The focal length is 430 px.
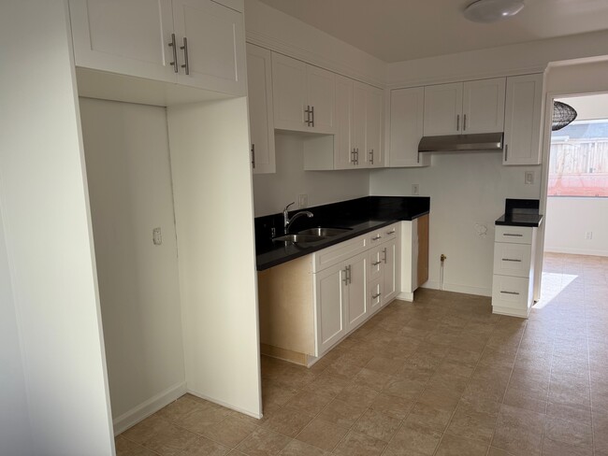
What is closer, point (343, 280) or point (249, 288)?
point (249, 288)

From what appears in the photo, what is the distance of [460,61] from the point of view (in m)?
4.17

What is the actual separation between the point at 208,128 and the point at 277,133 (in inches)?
43.6

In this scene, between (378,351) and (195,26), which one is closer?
(195,26)

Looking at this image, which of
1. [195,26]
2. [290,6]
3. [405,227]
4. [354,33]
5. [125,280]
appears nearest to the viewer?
[195,26]

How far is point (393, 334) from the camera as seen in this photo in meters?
3.60

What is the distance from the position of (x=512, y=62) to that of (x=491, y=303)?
2310 millimetres

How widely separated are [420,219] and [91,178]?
328cm

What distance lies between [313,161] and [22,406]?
8.68 feet

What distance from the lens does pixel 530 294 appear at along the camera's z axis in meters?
4.03

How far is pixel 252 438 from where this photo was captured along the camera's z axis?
229 centimetres

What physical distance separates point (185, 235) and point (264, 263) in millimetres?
524

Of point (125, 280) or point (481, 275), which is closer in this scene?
point (125, 280)

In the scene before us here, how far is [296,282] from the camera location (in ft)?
9.78

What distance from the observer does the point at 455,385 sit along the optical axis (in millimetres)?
2793

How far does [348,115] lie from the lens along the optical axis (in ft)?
12.5

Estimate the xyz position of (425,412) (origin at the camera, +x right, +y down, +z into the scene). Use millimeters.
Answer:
(709, 1081, 2504)

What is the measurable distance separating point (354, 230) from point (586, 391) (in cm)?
188

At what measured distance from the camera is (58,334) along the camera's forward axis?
1780 millimetres

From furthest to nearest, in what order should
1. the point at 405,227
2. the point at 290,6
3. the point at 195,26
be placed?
the point at 405,227 → the point at 290,6 → the point at 195,26

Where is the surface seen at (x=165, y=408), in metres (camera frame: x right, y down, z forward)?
(-0.84, 1.09, 2.58)

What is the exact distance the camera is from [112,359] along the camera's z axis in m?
2.30

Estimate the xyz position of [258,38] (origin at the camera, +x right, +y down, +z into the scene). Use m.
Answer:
(-0.29, -1.21, 2.72)
